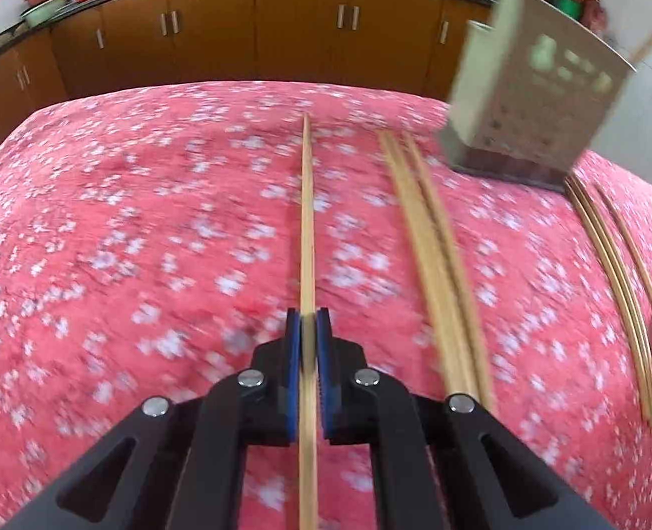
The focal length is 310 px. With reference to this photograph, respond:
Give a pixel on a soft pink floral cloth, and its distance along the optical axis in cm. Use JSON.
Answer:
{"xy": [109, 243], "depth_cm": 14.3}

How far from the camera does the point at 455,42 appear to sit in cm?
99.1

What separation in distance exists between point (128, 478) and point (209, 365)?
0.251ft

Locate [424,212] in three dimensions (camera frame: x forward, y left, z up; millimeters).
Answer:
(177, -59, 31)

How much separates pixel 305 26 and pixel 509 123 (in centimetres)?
120.7

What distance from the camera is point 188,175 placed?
0.585 feet

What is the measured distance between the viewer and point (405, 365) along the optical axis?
0.414 feet

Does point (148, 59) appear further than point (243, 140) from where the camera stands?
Yes

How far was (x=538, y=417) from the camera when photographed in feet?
0.367

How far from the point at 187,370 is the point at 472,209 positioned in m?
0.189

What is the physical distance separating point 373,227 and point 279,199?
0.056 m

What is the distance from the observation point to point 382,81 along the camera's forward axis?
3.936 ft

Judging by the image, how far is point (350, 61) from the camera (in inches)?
44.10

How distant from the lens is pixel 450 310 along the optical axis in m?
0.141

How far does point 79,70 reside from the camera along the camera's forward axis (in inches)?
38.40

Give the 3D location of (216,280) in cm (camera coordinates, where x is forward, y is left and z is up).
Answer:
(13.9, 5.2, -0.8)

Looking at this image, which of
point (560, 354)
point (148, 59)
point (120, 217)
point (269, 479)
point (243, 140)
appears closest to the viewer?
point (269, 479)

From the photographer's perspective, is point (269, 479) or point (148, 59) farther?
point (148, 59)
